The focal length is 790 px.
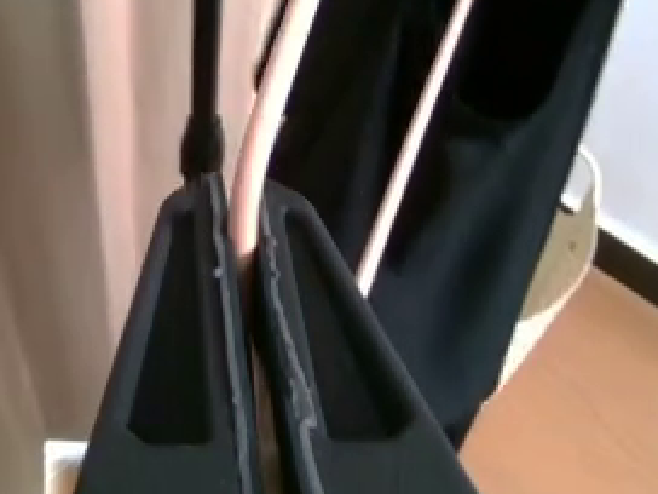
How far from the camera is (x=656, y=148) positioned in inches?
57.49

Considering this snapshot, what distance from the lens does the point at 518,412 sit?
1.46 m

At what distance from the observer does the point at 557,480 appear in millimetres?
1383

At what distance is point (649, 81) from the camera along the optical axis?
4.625 ft

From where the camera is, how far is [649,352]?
5.213ft

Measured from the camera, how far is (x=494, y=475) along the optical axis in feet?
4.49
